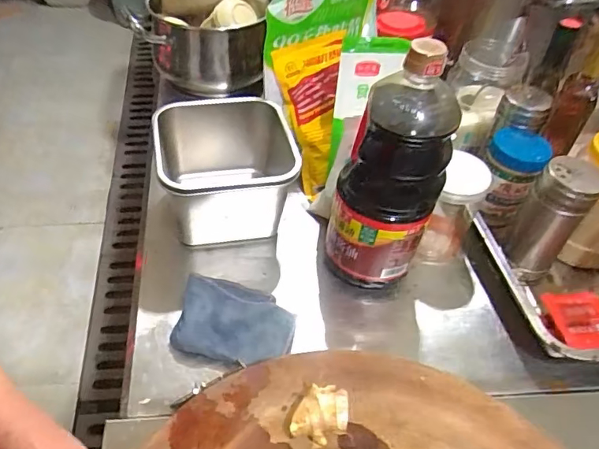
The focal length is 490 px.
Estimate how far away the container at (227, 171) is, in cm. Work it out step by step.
Opposite edges: (152, 164), (302, 164)
Physical size ≈ 21.4 cm
Size in the image = 302 - 152 = 150 px
Distance from the camera = focal length · physical size / size in the image = 490 · 21.4 / 150 = 69.9 cm
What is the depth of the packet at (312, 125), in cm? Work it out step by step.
Opposite edges: (331, 32), (309, 200)
Physical size ≈ 25.9 cm
Size in the image = √((331 - 309)² + (200 - 32)²) = 169 px
Distance from the camera = focal length · physical size / size in the image = 490 · 25.9 / 169 = 75.1 cm
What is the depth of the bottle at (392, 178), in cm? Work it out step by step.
Opposite edges: (442, 43), (352, 284)
Physical size ≈ 29.5 cm
Size in the image = √((442 - 352)² + (284 - 43)²) = 257 px
Distance from the camera = focal length · physical size / size in the image = 490 · 29.5 / 257 = 56.2 cm
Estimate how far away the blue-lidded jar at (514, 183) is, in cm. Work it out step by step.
Opposite edges: (541, 136), (487, 223)
Physical size ≈ 14.4 cm
Size in the image = √((541 - 487)² + (223 - 136)²) = 102 px
Distance from the camera = focal length · physical size / size in the image = 490 · 14.4 / 102 = 69.2 cm
